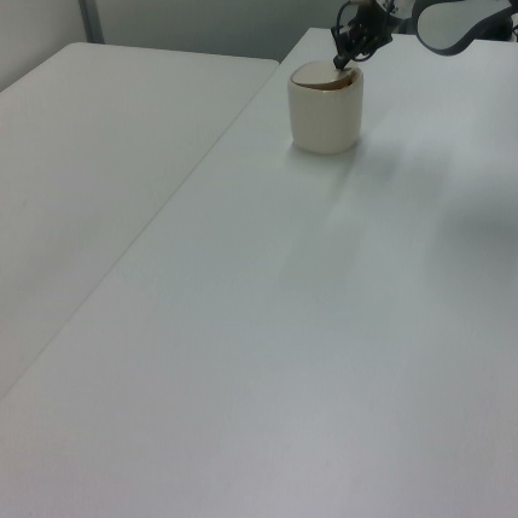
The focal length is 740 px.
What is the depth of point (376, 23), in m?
1.20
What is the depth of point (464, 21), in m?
1.02
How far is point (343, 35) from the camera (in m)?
1.25
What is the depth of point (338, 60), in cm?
132.3
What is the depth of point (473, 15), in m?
1.01
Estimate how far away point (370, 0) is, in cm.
119.5
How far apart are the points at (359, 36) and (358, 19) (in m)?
0.04
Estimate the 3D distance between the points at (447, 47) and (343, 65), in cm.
31.0
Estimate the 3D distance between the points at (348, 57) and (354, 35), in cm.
6.9
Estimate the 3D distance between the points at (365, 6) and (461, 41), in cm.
22.3
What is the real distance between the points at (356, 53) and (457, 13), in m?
0.31
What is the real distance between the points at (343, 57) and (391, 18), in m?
0.14
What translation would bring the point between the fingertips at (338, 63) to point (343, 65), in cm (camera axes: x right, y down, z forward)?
0.8, 0.6, -0.8
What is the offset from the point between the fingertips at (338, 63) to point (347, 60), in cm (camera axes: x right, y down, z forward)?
1.3, 0.0, -2.1
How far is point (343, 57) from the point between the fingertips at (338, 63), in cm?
3.1
